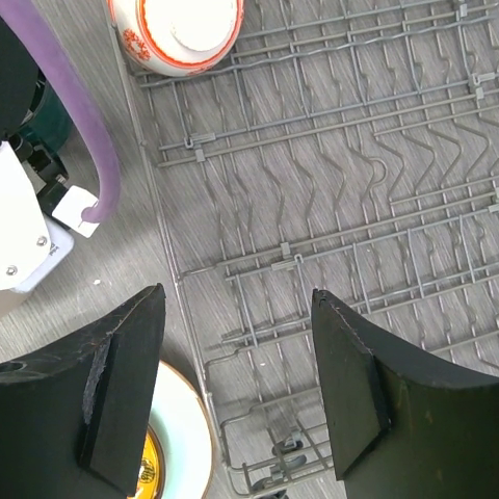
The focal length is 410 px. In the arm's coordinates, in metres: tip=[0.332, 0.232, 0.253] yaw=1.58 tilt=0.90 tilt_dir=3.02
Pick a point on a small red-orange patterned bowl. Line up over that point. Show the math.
Small red-orange patterned bowl: at (173, 36)
Going straight down, the gripper lands at: (200, 271)
Offset right in the image ≈ -0.026 m
Offset up in the image ≈ 0.176 m
Image right, in the arm's axes = (cos(yaw), sin(yaw)) = (cos(1.58), sin(1.58)) = (-0.009, 1.000)
Image up, in the arm's axes = (-sin(yaw), cos(yaw)) = (-1.000, -0.009)
Move = offset right × image right + offset up × image up = -0.026 × (-0.009, 1.000) + 0.176 × (-1.000, -0.009) = (-0.176, -0.028) m
New position = tip + move = (0.332, 0.232) + (-0.176, -0.028) = (0.156, 0.204) m
Distance to move = √((-0.176)² + (-0.028)²) = 0.178 m
Lined up already (within 0.02 m)? 0.178 ≥ 0.02, so no
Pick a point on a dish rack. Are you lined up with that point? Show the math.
Dish rack: at (369, 155)
Going straight down, the gripper lands at: (200, 271)
Offset right in the image ≈ 0.165 m
Offset up in the image ≈ 0.114 m
Image right, in the arm's axes = (cos(yaw), sin(yaw)) = (cos(1.58), sin(1.58)) = (-0.009, 1.000)
Image up, in the arm's axes = (-sin(yaw), cos(yaw)) = (-1.000, -0.009)
Move = offset right × image right + offset up × image up = 0.165 × (-0.009, 1.000) + 0.114 × (-1.000, -0.009) = (-0.115, 0.164) m
New position = tip + move = (0.332, 0.232) + (-0.115, 0.164) = (0.217, 0.396) m
Distance to move = √((-0.115)² + 0.164²) = 0.200 m
Lined up (within 0.02 m)? 0.200 ≥ 0.02, so no
